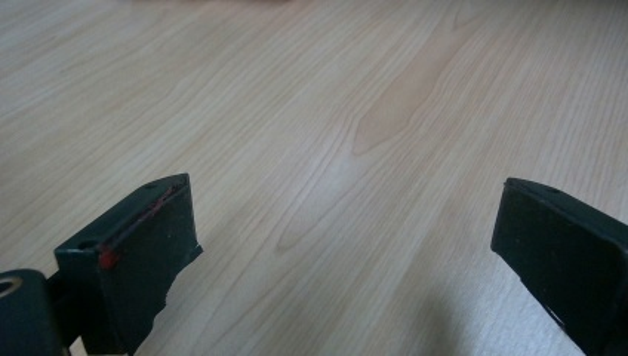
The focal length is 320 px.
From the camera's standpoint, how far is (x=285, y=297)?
0.402ft

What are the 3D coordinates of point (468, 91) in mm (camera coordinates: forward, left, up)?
(177, -85, 48)

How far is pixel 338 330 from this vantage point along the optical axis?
11.4 centimetres

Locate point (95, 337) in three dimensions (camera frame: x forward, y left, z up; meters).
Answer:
(0.062, 0.043, -0.031)

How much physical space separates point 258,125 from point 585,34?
20.6cm

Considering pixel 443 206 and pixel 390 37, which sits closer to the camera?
pixel 443 206

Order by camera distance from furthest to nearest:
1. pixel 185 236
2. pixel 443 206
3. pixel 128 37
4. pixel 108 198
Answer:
1. pixel 128 37
2. pixel 108 198
3. pixel 443 206
4. pixel 185 236

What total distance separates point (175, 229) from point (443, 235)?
3.97 inches

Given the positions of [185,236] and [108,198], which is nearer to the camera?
[185,236]

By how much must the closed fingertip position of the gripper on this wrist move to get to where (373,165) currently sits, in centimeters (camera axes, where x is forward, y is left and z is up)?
(4.1, -1.9, 1.4)

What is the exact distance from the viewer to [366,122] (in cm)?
17.1

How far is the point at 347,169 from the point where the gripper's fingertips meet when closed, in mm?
43

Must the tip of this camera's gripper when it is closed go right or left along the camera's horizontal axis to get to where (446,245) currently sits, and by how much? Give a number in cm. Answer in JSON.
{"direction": "right", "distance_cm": 4.3}

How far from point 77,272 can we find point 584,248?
3.86 inches

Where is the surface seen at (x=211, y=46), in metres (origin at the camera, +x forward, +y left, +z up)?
(0.233, 0.075, 0.096)

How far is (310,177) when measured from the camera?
0.154m

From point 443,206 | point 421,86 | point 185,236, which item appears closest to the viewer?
point 185,236

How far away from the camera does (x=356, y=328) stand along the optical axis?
11.4cm

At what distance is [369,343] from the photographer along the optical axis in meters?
0.111

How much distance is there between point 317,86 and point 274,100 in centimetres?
2.7

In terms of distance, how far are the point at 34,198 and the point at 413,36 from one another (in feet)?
0.790

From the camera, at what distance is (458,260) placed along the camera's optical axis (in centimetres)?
12.4

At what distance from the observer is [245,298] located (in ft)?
0.406

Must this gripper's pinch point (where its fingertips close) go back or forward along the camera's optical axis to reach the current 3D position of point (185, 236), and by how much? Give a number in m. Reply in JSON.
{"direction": "back", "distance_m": 0.025}

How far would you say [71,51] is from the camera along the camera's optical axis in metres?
0.252

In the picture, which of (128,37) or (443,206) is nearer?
(443,206)

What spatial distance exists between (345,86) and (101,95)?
161 millimetres
